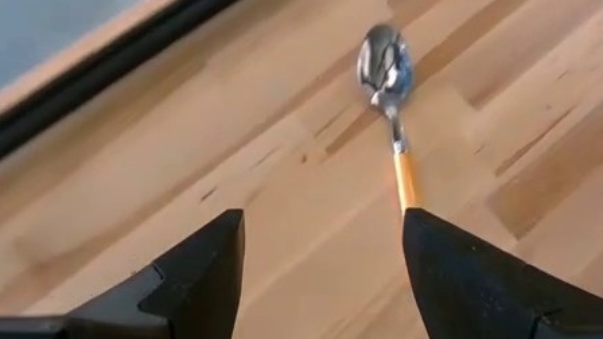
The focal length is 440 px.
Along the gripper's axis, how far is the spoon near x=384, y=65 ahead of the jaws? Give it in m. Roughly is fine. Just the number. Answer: 0.24
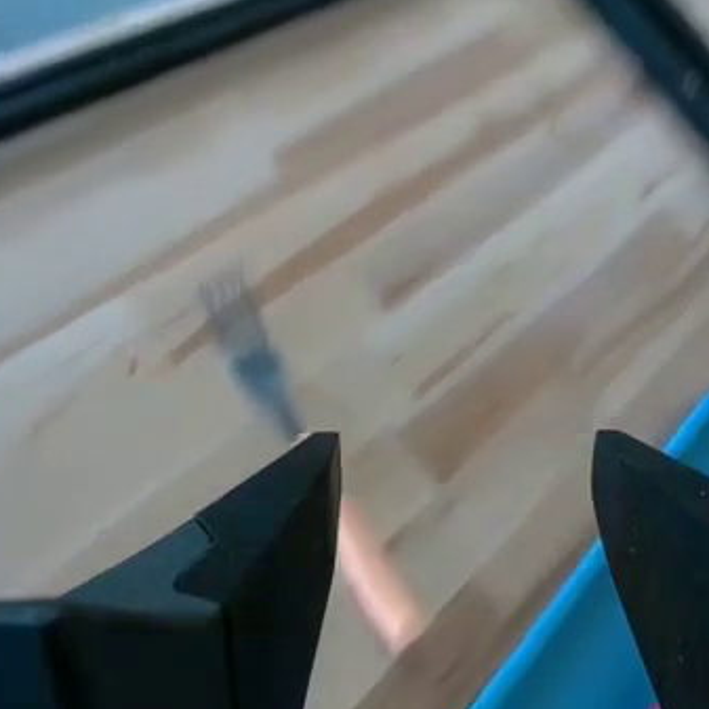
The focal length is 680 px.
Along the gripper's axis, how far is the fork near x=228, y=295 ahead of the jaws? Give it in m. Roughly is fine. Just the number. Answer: 0.25
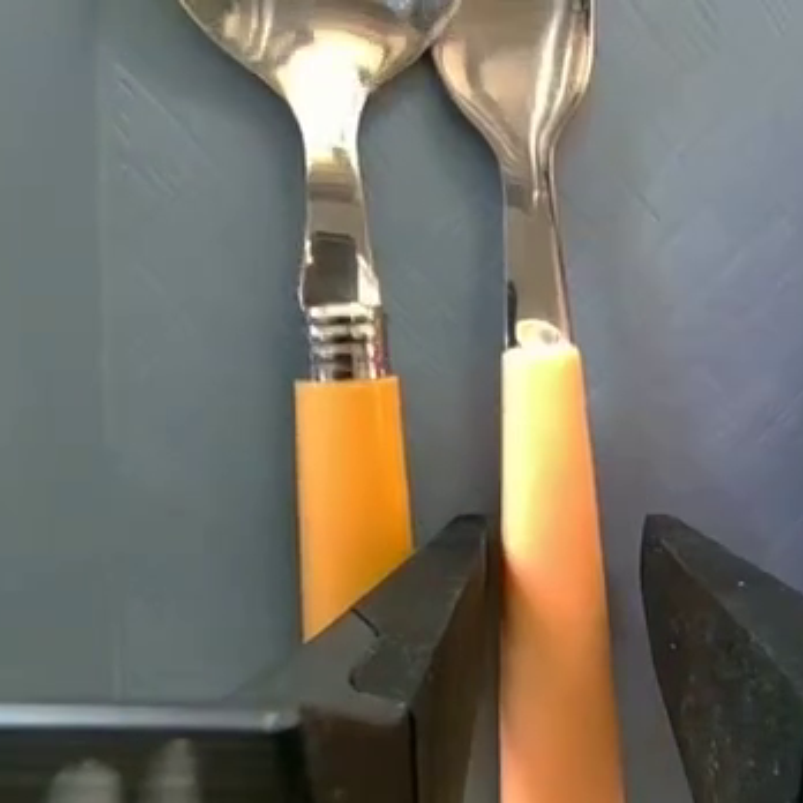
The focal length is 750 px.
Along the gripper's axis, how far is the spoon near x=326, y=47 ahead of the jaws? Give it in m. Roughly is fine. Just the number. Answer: 0.01
